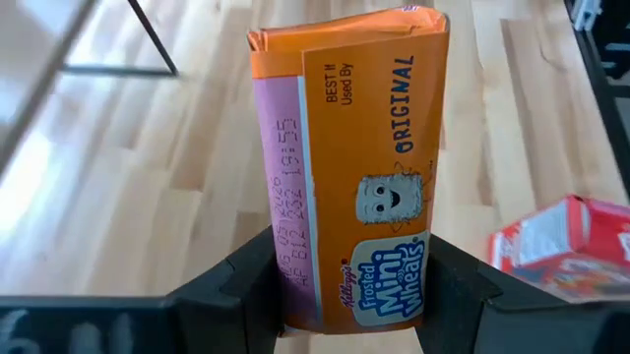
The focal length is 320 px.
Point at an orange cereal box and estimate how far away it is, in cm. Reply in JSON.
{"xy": [348, 72], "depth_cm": 5.7}
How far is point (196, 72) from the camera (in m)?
0.416
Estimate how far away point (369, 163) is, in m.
0.063
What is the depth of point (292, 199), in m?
0.066
